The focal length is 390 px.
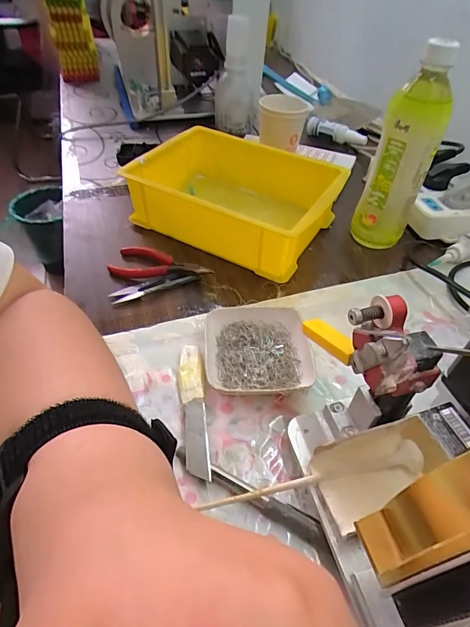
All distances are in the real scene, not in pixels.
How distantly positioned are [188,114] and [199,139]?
0.720ft

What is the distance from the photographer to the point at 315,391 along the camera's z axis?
34.5 cm

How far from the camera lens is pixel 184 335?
15.34 inches

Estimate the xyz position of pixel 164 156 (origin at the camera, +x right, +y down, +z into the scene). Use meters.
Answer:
(-0.096, -0.214, 0.527)

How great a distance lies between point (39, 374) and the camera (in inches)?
8.80

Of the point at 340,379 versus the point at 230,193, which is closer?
the point at 340,379

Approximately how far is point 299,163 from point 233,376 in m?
0.327

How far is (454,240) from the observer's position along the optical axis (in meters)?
0.500

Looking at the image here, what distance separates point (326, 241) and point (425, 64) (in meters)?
0.214

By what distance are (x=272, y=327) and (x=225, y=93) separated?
503mm

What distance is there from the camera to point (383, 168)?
0.436m

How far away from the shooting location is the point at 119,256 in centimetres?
47.1

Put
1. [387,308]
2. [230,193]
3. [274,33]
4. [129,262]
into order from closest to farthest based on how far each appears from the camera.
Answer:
[387,308], [129,262], [230,193], [274,33]

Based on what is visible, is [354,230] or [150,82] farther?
[150,82]

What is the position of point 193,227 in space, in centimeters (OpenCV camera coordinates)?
(-5.0, -10.3, 46.1)

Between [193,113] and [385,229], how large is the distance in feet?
1.492

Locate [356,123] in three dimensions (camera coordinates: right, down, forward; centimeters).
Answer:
(23.3, -36.7, 74.5)

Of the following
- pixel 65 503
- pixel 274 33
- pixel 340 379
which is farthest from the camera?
pixel 274 33

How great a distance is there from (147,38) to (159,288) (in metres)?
0.509

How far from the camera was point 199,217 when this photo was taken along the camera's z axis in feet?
1.451

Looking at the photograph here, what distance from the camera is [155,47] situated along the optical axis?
0.670m

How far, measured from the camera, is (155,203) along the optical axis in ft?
1.533

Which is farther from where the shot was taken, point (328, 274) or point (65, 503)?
point (328, 274)
